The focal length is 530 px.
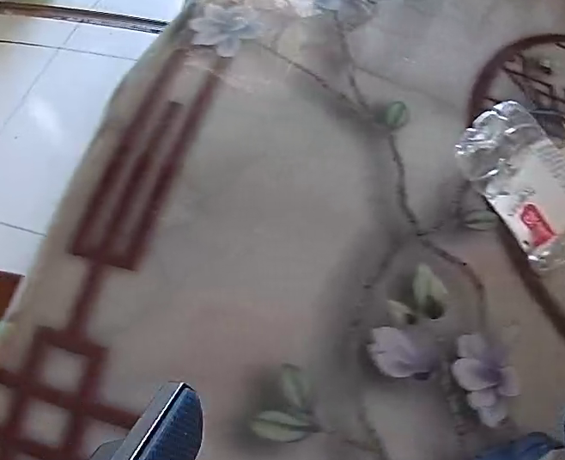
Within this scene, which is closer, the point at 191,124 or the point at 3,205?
the point at 191,124

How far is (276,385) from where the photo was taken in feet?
0.812

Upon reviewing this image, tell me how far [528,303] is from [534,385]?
0.052 meters

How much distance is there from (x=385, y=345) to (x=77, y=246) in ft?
0.571

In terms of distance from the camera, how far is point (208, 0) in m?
0.403

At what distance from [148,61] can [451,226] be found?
0.240 m

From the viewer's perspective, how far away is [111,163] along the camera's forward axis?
1.003 feet

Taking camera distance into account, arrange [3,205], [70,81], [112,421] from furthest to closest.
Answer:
[70,81], [3,205], [112,421]

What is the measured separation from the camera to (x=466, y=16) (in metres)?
0.443

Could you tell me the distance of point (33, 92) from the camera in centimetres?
132.0

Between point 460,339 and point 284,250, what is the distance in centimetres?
10.8

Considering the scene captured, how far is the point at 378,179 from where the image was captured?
0.323 metres

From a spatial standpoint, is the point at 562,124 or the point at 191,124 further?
the point at 562,124

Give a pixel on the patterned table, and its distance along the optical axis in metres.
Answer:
[252, 225], 0.294 metres

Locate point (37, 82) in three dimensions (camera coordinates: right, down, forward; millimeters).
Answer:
(-707, -407, 1341)

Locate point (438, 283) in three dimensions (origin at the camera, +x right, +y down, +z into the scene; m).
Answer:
(0.088, 0.030, 0.288)

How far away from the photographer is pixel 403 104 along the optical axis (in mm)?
362

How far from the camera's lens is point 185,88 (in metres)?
0.345

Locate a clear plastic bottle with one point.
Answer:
[548,212]
